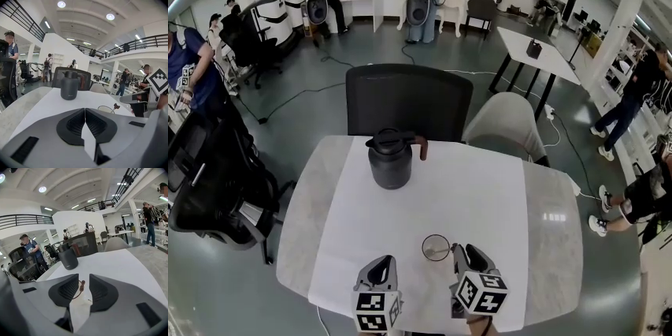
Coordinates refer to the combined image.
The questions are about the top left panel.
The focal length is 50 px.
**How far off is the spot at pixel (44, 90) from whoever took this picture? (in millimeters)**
399 mm

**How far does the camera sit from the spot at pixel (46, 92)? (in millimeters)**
375 mm

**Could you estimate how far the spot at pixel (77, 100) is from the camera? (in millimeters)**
369 mm

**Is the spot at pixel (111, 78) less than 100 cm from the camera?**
no

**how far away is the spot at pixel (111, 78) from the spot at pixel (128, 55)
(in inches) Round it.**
72 in

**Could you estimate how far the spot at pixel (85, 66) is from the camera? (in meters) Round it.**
3.46 m

